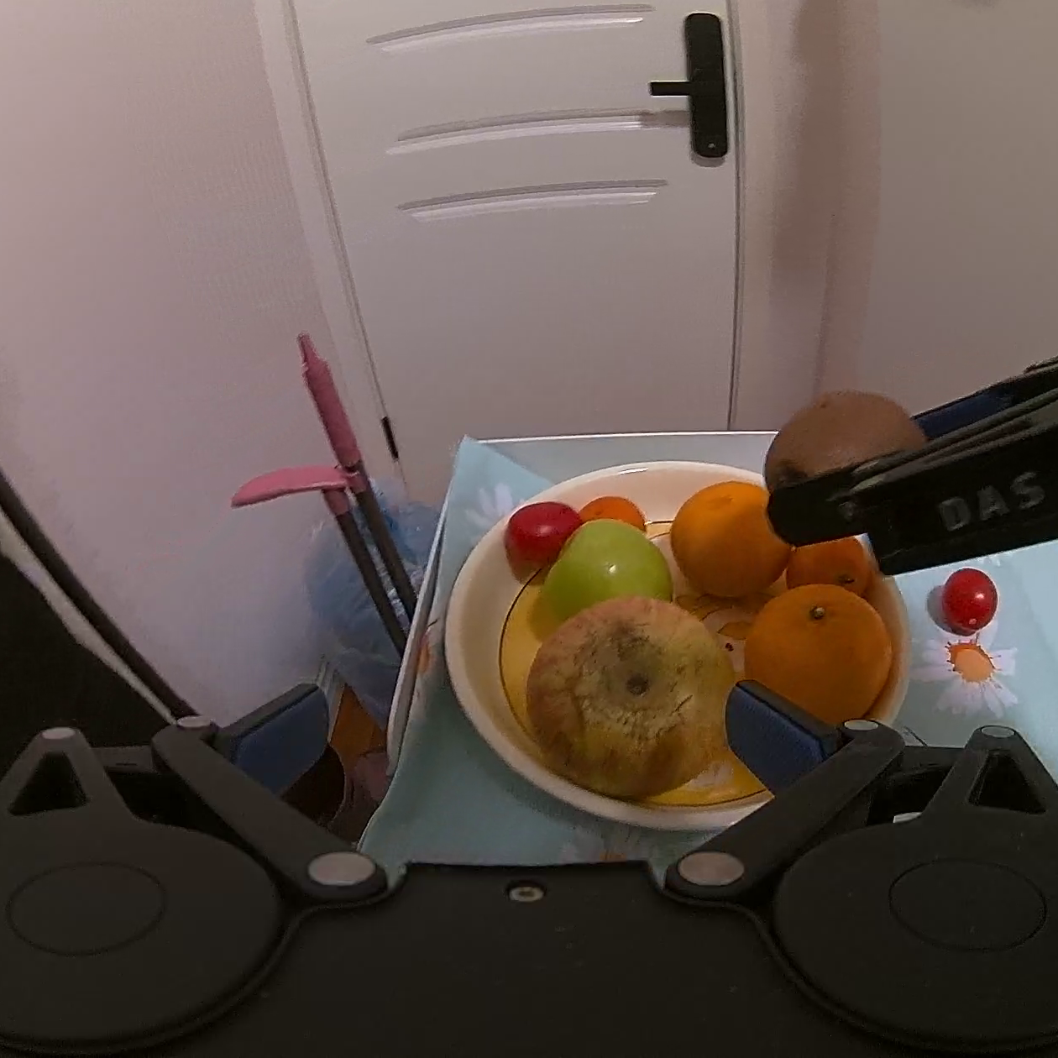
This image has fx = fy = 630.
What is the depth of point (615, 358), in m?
1.248
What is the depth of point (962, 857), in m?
0.053
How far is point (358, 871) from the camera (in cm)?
6.1
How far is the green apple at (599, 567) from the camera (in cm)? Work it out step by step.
True size ≈ 5.1 cm
Edge pixels: (544, 579), (662, 554)
Size in the image = sqrt((662 - 544)^2 + (579 - 554)^2) = 121 px
Depth = focal length * true size / size in the image = 630 * 5.1 / 121 = 26.6 cm
